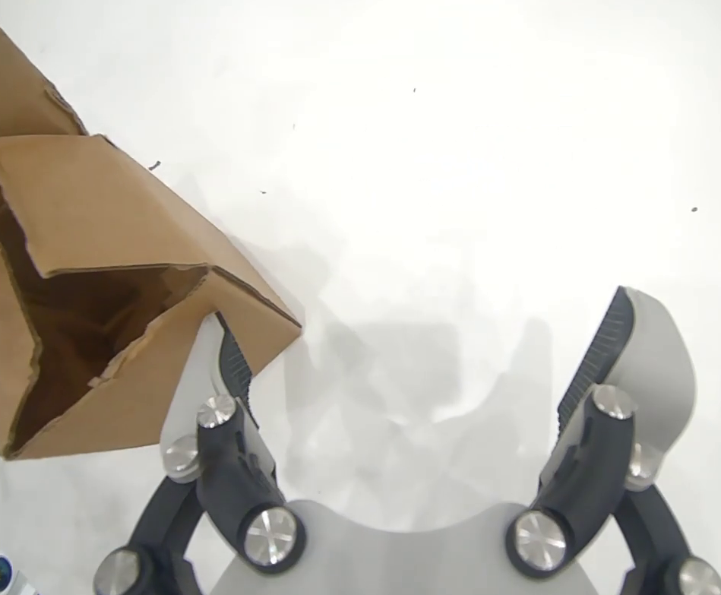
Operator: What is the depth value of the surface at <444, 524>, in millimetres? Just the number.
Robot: 155
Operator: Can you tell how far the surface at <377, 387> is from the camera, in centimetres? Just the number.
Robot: 17.6
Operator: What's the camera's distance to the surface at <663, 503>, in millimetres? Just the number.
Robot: 66
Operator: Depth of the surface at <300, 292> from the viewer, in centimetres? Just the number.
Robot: 19.6
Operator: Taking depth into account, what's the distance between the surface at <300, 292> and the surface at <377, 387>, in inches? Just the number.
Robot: 2.5
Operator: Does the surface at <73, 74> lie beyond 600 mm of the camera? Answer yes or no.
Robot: No
